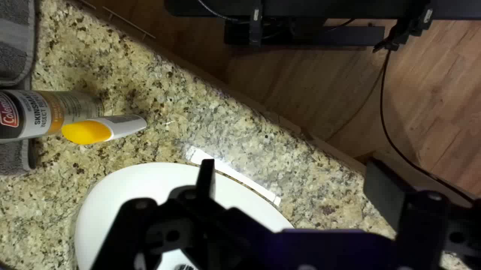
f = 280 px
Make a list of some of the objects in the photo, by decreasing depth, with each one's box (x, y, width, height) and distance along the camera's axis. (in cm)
1. white plate: [74, 163, 219, 107]; 40.0 cm
2. gray cloth: [0, 0, 36, 175]; 37.4 cm
3. yellow and white bottle: [62, 115, 85, 30]; 28.4 cm
4. insect repellent bottle: [0, 90, 103, 54]; 27.4 cm

